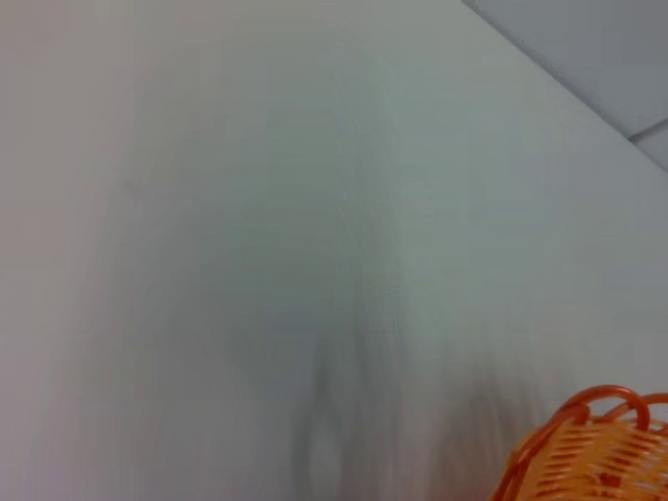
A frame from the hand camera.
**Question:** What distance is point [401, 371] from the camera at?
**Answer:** 21.0 centimetres or so.

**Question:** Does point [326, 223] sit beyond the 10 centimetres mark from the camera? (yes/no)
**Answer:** Yes.

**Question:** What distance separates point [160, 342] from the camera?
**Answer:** Looks like 15.6 centimetres.

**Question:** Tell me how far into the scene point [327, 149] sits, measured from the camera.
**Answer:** Maybe 23.1 centimetres.

